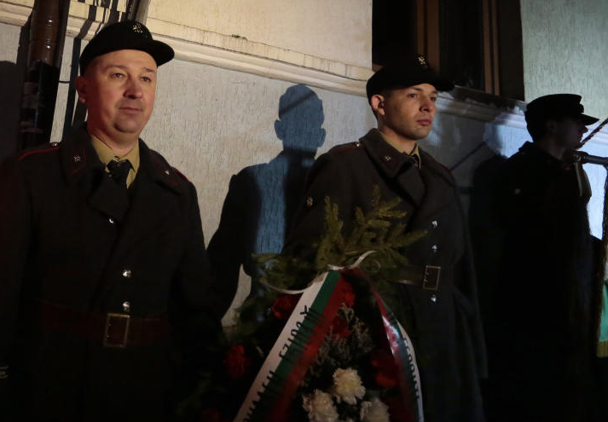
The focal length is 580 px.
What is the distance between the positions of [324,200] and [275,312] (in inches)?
23.0

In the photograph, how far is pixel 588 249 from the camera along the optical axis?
3.13 m

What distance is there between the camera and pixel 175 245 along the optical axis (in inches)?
85.7

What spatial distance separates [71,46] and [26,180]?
1.12 metres

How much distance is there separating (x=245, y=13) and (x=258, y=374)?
2.11m

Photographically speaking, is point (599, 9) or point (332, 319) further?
point (599, 9)

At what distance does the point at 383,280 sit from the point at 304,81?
152 cm

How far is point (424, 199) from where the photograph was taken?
266cm

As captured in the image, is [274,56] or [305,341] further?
[274,56]

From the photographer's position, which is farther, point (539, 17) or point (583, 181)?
point (539, 17)

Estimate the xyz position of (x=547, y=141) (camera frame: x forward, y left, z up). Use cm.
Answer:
(366, -155, 45)

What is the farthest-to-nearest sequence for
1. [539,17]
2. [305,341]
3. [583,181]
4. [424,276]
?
[539,17], [583,181], [424,276], [305,341]

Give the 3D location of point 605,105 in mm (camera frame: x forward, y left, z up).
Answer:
(4689, -2473, 866)

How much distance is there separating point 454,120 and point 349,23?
93 cm

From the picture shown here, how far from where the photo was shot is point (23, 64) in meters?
2.74

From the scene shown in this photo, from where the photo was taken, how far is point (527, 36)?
4.38 m

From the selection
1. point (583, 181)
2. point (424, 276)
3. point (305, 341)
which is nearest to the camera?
point (305, 341)

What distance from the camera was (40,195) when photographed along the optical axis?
1.96 m

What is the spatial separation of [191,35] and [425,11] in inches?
76.8

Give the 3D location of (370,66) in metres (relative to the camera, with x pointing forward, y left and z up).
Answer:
(3.66, -0.42, 0.90)

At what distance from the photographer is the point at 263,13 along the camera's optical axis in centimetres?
337

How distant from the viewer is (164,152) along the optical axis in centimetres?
297

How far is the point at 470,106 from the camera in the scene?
3.88 metres
